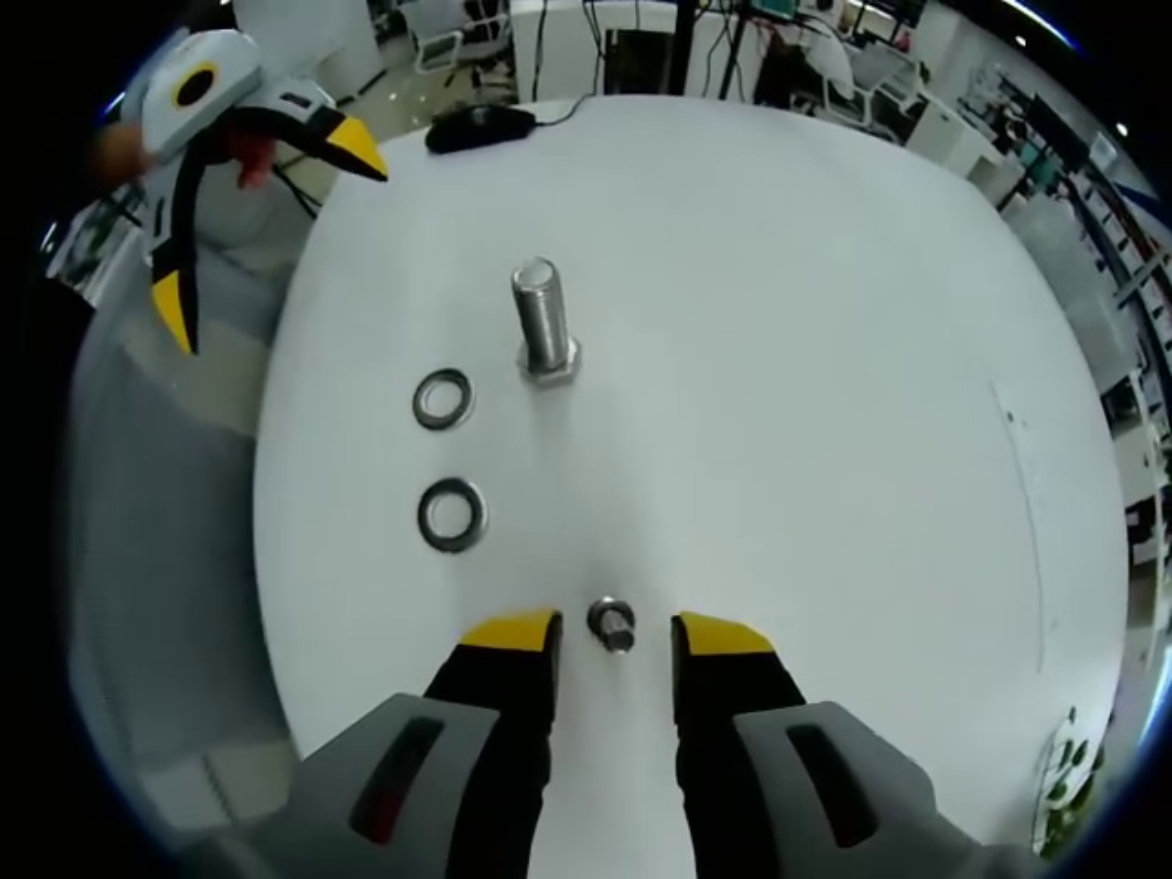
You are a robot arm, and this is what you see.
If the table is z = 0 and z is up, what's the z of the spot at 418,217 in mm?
0 mm
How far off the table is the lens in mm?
176 mm
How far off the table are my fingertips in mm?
38 mm
